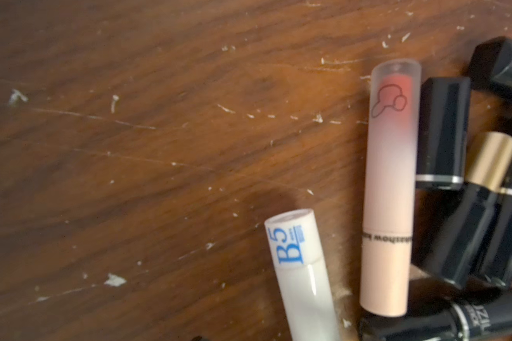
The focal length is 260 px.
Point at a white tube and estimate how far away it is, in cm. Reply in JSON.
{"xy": [307, 317], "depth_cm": 9.6}
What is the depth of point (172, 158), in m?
0.100
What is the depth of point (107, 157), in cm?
9.6
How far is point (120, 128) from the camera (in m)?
0.096
